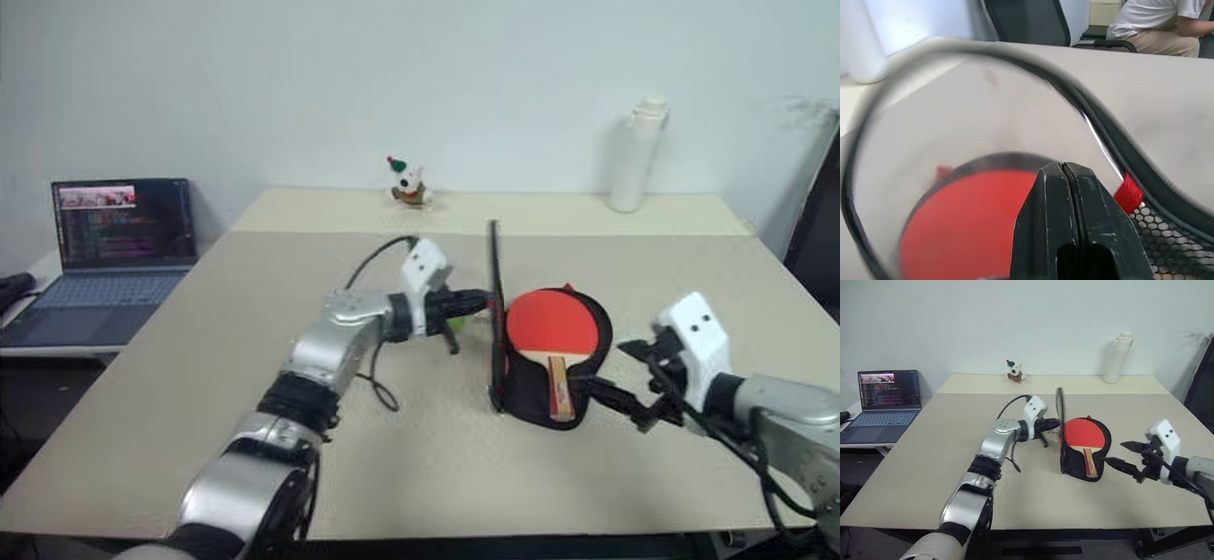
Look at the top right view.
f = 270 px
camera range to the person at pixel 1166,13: 55.0 in
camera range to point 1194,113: 14.2 in
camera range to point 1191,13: 50.5 in
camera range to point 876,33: 22.0 in
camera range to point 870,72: 22.4 in
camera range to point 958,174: 10.4 in
